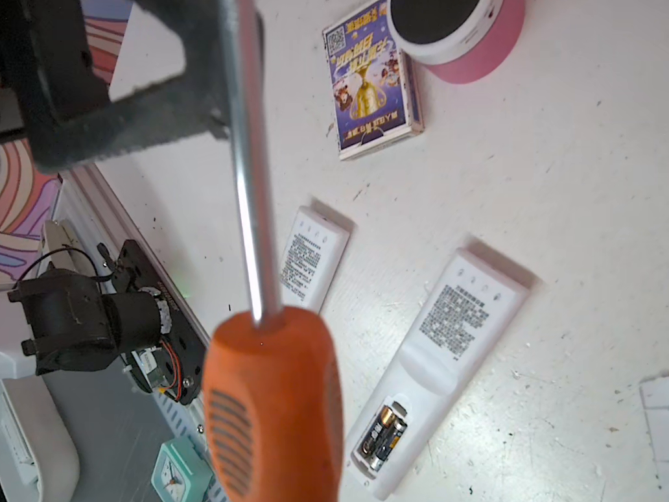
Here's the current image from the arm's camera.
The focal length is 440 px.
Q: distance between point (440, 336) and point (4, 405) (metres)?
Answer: 0.732m
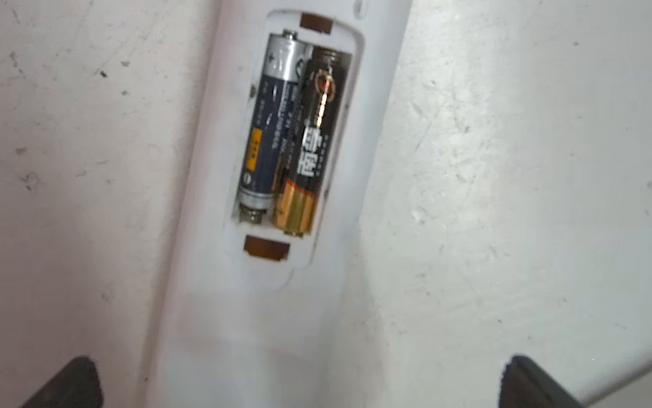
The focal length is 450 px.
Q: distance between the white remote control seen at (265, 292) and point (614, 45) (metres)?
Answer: 0.126m
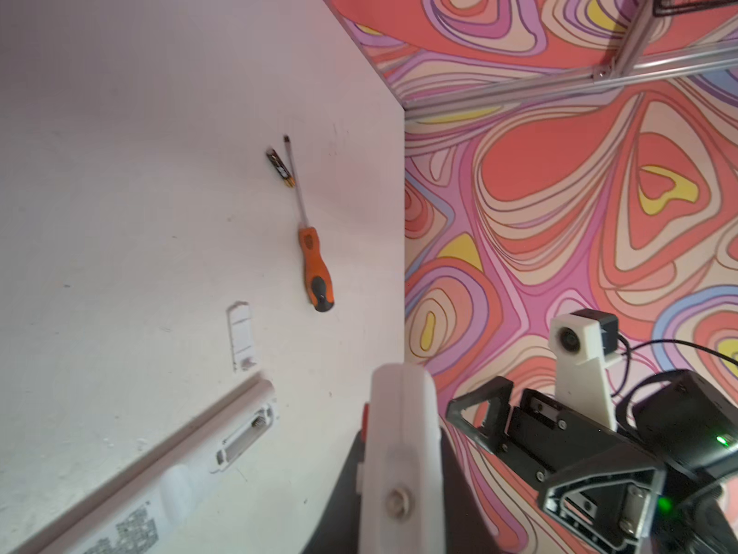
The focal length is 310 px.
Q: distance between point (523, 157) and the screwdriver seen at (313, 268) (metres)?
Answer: 0.555m
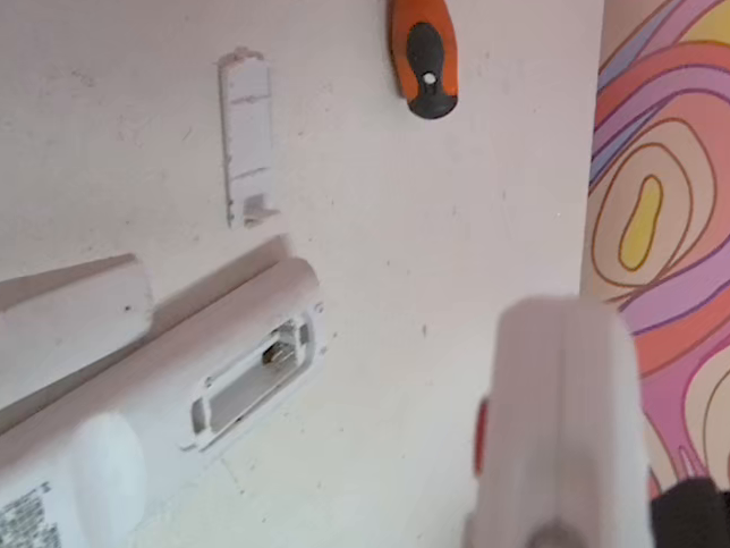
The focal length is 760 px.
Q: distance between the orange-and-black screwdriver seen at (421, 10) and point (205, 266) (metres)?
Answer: 0.152m
